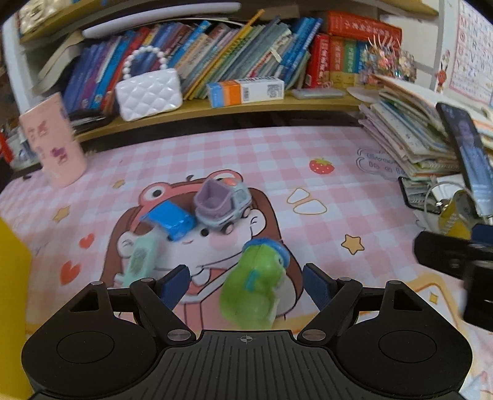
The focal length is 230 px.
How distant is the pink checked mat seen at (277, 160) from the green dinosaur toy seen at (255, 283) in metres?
approx. 0.226 m
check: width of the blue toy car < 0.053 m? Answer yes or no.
yes
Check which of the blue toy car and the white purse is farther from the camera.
the white purse
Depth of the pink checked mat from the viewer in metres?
approx. 0.337 m
